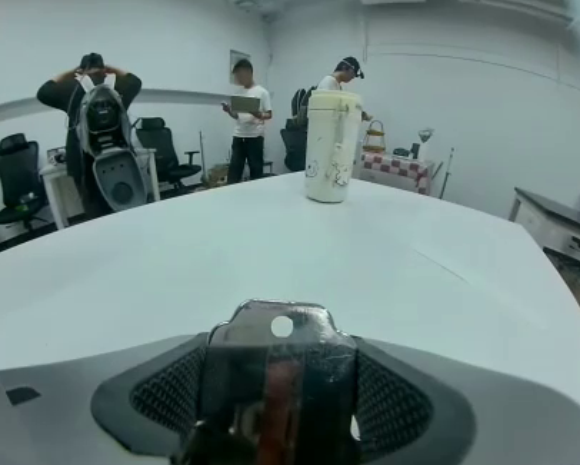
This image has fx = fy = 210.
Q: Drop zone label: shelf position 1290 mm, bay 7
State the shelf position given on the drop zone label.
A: 1290 mm
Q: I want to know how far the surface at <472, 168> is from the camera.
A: 2.30 meters
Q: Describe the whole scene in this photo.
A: A gripper reaches over a large white table with a pale, cylindrical container standing on its far side. Behind it, three people in dark caps stand in a white-walled room with black office chairs. A smaller table with a red-and-white checked covering stands near the back wall.
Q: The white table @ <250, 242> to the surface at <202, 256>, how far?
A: 0.05 meters
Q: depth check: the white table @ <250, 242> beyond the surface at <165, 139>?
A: No
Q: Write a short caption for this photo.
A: Gripper over a white table
